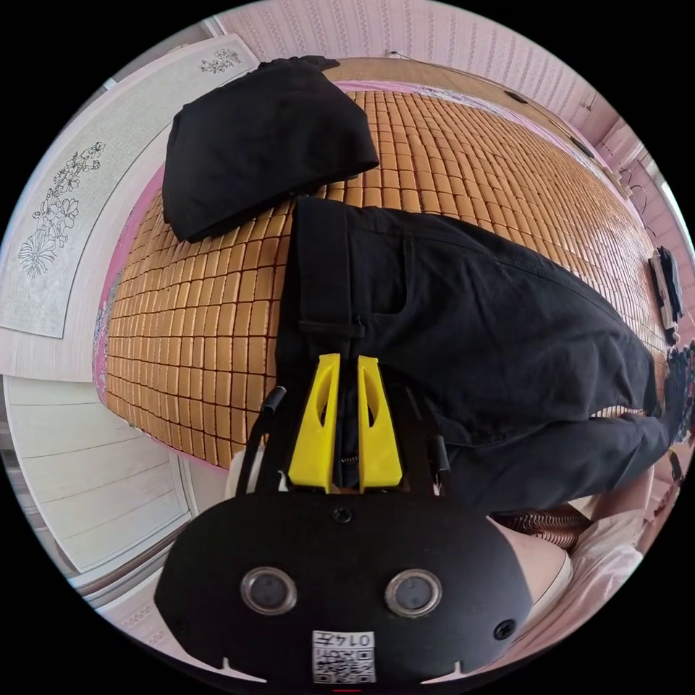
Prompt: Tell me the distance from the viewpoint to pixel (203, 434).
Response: 19.2 centimetres.

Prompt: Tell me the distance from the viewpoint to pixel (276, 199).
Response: 16.5 centimetres.

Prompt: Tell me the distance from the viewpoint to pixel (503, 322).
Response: 16.0 centimetres.

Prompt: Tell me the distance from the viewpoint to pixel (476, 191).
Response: 18.2 centimetres.

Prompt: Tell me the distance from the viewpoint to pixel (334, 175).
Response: 15.3 centimetres.

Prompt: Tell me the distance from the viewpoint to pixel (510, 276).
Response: 16.4 centimetres.

